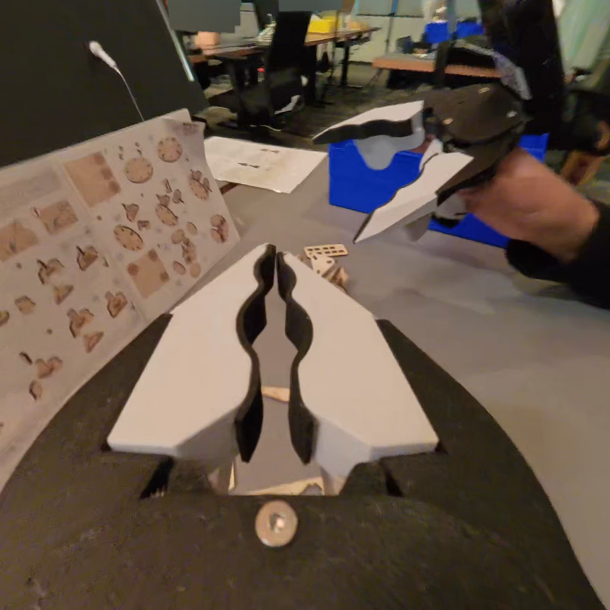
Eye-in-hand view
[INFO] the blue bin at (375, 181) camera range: 49.9cm
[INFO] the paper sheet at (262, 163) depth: 67.5cm
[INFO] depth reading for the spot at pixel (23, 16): 24.9cm
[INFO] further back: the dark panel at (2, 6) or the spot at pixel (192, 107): The spot at pixel (192, 107)
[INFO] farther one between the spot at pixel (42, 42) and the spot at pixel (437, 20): The spot at pixel (437, 20)
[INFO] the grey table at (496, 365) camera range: 33.4cm
